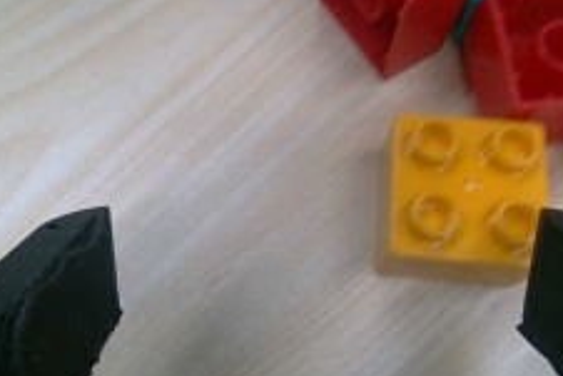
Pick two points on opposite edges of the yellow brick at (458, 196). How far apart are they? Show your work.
Actual size ≈ 3.1 cm
Endpoints: (388, 191), (544, 204)
Size in the image = sqrt((544 - 388)^2 + (204 - 191)^2) = 157 px
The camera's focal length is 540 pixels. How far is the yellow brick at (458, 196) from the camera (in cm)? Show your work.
Depth = focal length * actual size / size in the image = 540 * 3.1 / 157 = 10.7 cm
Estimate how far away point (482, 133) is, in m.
0.113
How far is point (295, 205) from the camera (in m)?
0.131
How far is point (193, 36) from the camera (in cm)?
14.7
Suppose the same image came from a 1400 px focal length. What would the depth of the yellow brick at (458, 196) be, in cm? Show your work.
Depth = focal length * actual size / size in the image = 1400 * 3.1 / 157 = 27.6 cm
